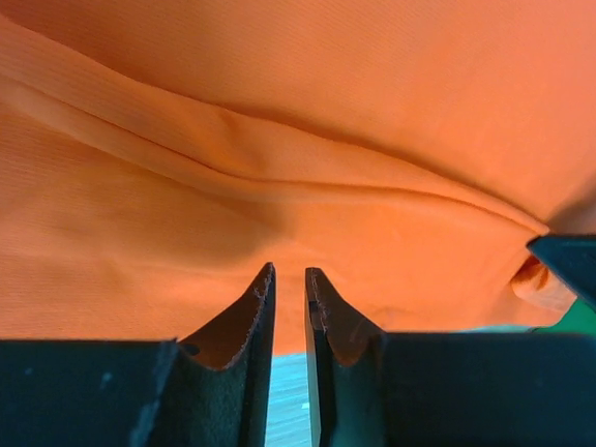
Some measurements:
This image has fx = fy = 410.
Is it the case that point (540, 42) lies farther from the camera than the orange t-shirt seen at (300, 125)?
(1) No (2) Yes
(2)
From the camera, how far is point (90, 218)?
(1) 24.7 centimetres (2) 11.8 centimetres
(2)
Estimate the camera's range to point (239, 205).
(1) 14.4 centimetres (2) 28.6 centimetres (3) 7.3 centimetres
(1)
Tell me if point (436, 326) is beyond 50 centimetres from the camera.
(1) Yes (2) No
(2)
